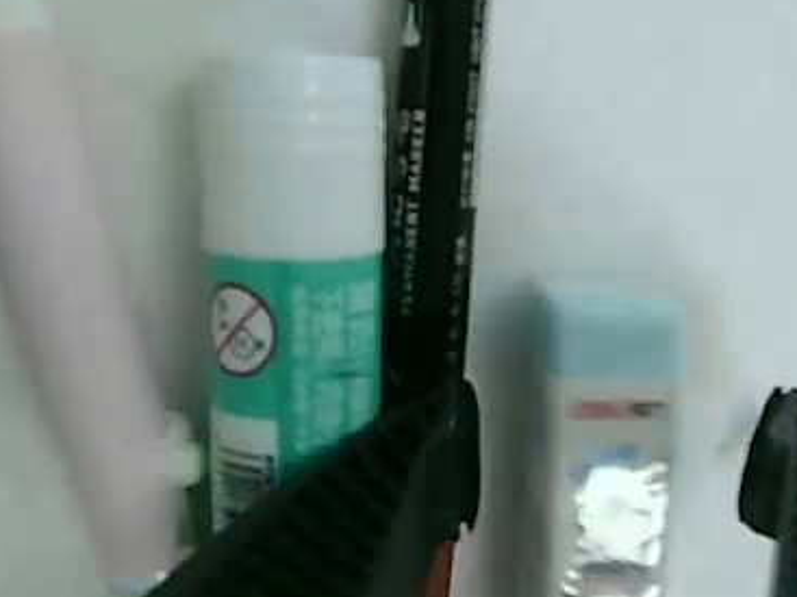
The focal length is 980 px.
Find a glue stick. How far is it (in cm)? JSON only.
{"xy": [292, 302], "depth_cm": 12.5}
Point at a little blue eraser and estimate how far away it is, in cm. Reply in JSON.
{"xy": [604, 519], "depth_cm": 14.4}
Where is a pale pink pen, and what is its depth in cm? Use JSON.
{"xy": [38, 194], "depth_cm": 12.7}
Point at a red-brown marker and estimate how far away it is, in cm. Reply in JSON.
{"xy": [437, 105], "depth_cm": 13.5}
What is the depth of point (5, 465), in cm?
14.9
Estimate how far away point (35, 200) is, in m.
0.128
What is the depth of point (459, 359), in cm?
14.6
